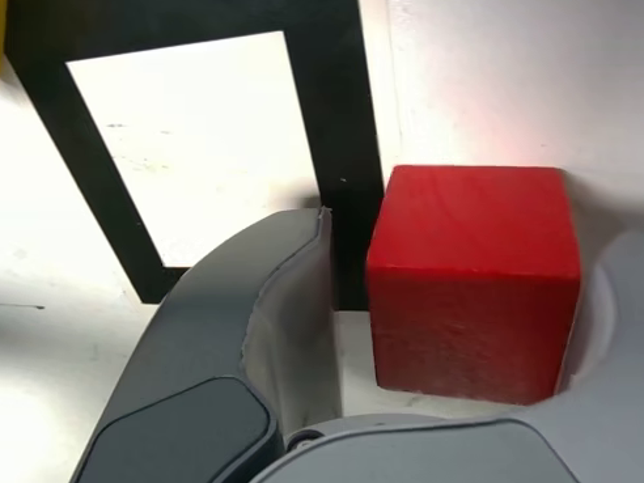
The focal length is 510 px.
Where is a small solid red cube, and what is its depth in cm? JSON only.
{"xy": [475, 280], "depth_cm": 9.5}
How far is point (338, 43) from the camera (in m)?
0.11
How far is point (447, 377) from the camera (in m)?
0.11
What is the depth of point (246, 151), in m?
0.14
